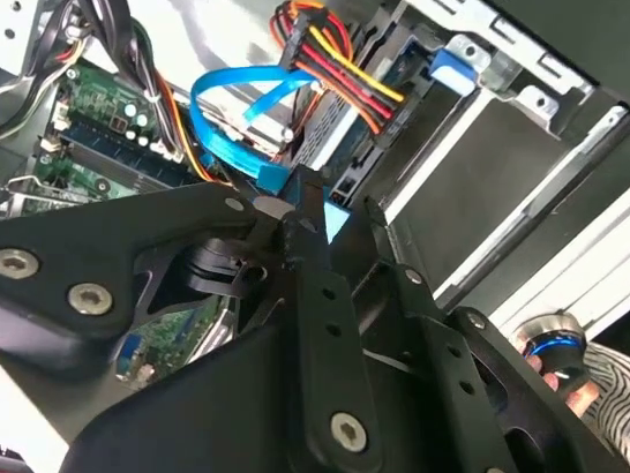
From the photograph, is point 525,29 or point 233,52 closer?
point 525,29

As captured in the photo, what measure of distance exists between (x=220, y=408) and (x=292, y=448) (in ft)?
0.04

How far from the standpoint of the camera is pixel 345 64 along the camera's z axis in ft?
0.56

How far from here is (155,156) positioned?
1.052 ft

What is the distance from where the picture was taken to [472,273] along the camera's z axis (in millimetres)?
207

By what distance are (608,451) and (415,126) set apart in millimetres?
131

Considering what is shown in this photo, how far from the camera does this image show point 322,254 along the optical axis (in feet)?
0.35

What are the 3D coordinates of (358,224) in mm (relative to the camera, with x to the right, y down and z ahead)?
(13, -4, 144)

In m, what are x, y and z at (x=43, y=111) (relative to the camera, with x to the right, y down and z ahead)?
(-0.194, -0.089, 0.318)

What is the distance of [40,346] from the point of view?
6.2 centimetres

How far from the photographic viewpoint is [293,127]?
264 millimetres

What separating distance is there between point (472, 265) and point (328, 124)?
0.09 metres

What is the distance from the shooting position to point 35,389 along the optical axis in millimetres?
62

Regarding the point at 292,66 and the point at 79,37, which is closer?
the point at 292,66

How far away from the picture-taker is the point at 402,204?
0.20 m

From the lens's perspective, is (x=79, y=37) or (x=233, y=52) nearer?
(x=79, y=37)

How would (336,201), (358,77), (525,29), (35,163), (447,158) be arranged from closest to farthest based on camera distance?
(525,29) < (358,77) < (336,201) < (447,158) < (35,163)

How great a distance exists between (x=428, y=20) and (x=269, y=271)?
12.2cm

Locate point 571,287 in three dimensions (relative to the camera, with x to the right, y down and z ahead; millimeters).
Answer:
(245, 49, 440)

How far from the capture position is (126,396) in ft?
0.22

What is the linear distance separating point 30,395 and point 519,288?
0.640 feet

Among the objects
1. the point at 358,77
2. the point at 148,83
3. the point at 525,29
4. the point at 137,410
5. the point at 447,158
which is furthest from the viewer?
the point at 447,158
